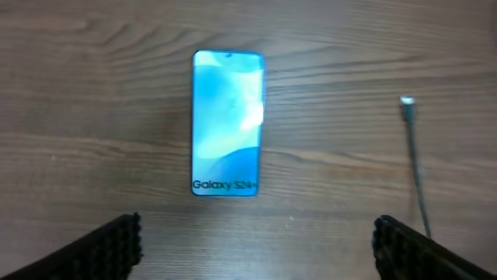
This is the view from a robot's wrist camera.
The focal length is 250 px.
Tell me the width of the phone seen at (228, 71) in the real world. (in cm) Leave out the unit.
7.5
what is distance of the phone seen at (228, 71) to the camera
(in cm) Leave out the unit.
26.4
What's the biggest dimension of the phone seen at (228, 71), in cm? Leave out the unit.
15.6
